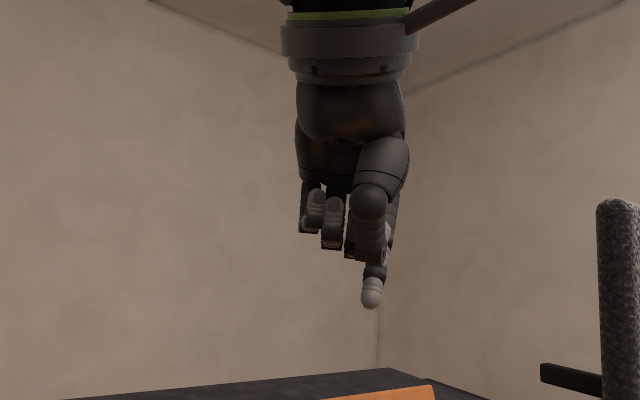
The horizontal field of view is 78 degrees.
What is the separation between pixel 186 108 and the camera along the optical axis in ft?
10.706

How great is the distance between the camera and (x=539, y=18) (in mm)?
3013

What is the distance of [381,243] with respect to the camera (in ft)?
0.652

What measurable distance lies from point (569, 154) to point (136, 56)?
131.04 inches

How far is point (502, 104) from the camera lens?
11.165 ft

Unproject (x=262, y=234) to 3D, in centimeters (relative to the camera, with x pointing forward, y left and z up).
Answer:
(354.4, 51.2, -30.7)

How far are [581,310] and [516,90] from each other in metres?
1.779

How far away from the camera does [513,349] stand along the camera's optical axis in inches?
117.96

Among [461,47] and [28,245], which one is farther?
[461,47]

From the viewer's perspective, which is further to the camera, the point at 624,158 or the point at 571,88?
the point at 571,88

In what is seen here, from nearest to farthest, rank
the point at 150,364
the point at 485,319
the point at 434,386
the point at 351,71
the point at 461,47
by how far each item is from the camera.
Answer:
the point at 351,71 < the point at 434,386 < the point at 150,364 < the point at 485,319 < the point at 461,47

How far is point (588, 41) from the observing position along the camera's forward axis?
2.905 metres

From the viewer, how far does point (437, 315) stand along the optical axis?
11.828ft

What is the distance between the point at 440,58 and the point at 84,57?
2.936 meters

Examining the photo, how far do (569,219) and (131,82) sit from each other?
11.080 ft

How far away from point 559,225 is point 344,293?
79.01 inches

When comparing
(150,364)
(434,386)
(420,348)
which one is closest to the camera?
(434,386)

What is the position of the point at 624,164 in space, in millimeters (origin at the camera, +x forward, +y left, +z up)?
(2597, -1986, 232)

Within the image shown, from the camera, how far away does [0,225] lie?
2517 mm

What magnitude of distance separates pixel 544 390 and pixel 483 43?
273.4 centimetres

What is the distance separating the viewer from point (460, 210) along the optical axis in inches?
141.02

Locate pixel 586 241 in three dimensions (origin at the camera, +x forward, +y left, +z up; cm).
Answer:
(270.8, -181.3, -28.2)

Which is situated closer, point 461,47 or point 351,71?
point 351,71
